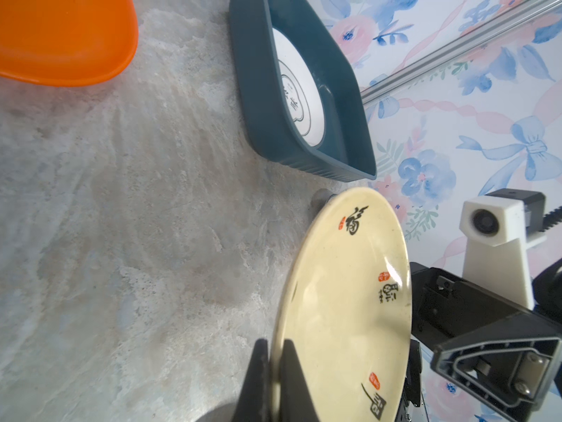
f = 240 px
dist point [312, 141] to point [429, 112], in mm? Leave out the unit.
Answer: 489
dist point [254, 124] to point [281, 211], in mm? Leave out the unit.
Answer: 110
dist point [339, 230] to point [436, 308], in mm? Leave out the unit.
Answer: 162
